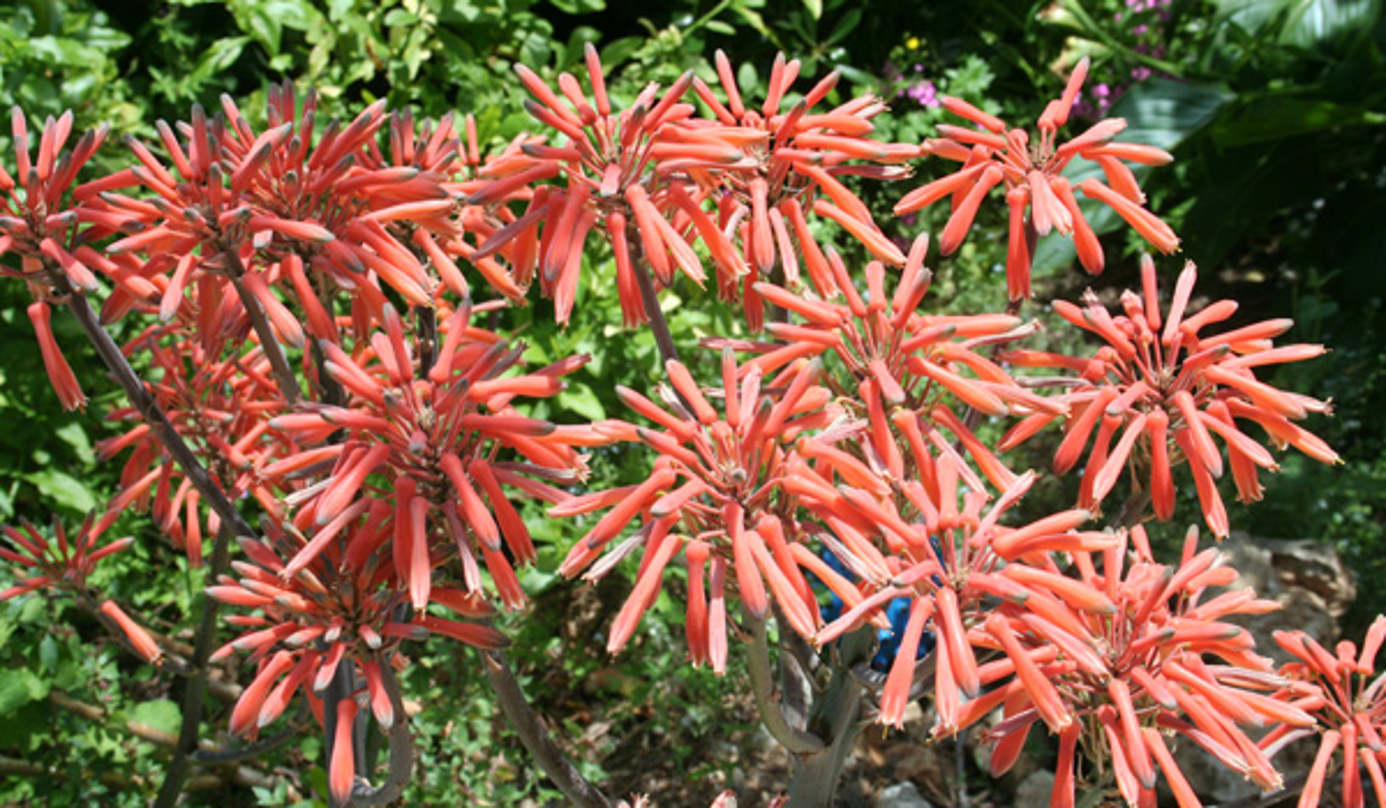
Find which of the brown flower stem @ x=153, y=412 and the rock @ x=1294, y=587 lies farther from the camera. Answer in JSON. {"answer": "rock"}
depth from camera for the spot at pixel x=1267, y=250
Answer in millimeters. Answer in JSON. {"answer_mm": 1512}
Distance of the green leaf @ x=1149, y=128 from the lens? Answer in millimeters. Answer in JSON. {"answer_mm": 1302}
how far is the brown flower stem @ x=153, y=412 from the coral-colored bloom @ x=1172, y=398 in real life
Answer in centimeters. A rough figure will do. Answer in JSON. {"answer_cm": 35}
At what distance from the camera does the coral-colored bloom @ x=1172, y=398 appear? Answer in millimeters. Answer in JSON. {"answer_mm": 595}
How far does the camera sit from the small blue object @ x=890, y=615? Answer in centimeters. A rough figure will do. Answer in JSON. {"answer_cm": 92}
